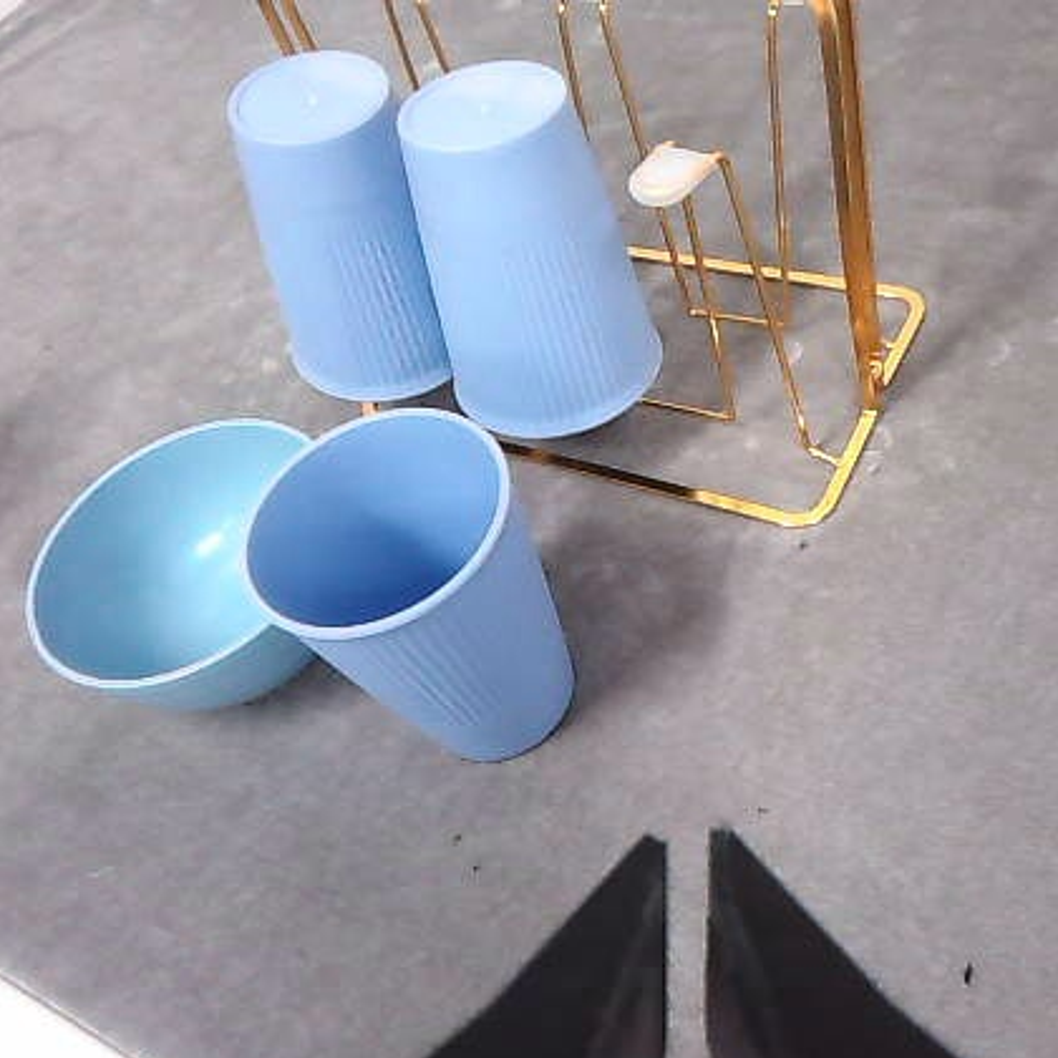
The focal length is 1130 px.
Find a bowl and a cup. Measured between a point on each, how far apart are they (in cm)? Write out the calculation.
Bowl: pixel (144, 615), depth ≈ 45.0 cm
Cup: pixel (552, 341), depth ≈ 39.8 cm
Difference in the image plane ≈ 19.3 cm
Depth difference = 45.0 - 39.8 = 5.2 cm
Straight-line distance = √(difference in the image plane² + depth difference²) = √(19.3² + 5.2²) = 20.0 cm
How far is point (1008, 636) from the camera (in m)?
0.386
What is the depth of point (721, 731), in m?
0.389
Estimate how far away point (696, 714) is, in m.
0.395
